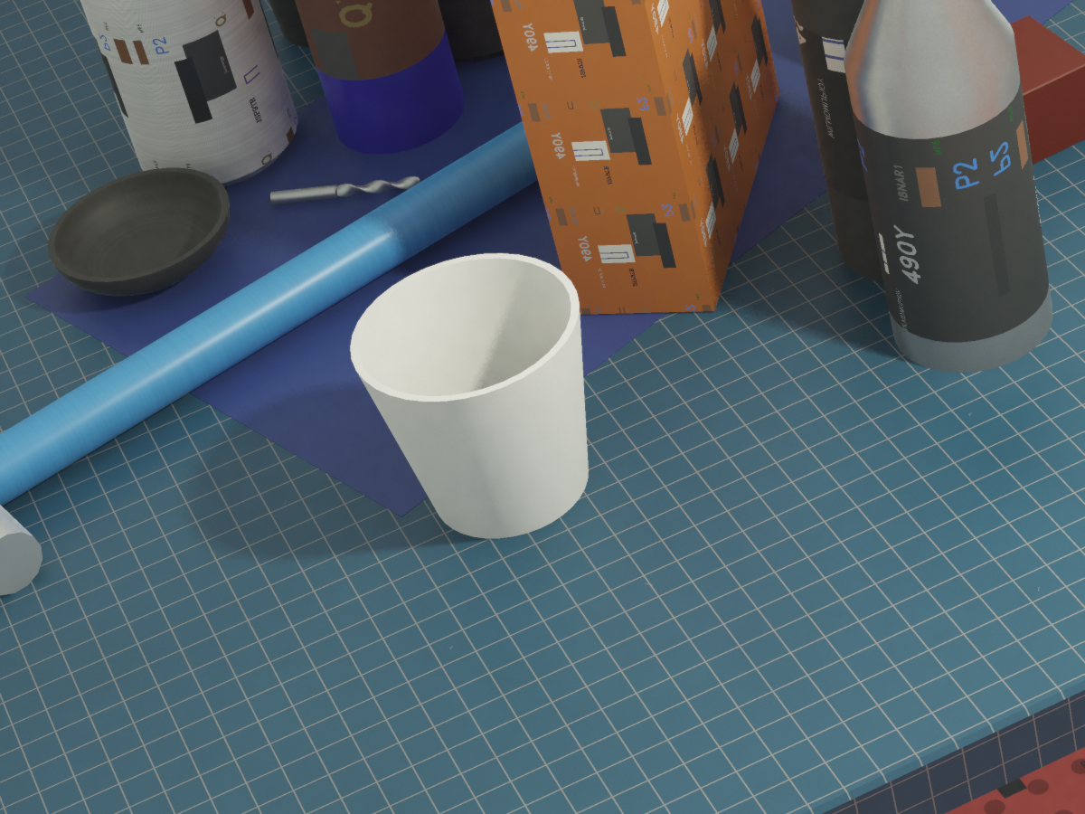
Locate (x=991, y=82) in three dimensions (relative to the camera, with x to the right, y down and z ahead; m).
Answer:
(0.159, -0.115, 1.068)

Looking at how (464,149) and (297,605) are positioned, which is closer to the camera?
(297,605)

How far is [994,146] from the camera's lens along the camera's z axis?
1083 mm

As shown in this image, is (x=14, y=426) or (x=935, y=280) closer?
(x=935, y=280)

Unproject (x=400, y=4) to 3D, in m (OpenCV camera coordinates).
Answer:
(-0.061, -0.174, 1.303)

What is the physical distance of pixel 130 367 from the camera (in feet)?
3.993

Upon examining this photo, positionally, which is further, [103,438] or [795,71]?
[795,71]

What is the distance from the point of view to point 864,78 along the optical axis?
1075 mm

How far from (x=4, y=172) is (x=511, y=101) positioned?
242mm

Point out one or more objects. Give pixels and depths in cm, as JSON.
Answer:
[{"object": "cup", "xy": [498, 431], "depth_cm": 108.2}]

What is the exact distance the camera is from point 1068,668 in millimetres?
1012

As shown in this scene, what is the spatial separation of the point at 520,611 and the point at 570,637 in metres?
0.026

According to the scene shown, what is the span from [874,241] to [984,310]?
75 millimetres

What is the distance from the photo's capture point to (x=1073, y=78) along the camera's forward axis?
48.03 inches

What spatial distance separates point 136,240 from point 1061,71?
407mm

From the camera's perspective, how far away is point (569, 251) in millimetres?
1201

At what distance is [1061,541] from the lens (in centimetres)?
106.0

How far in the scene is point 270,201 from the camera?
1329 millimetres
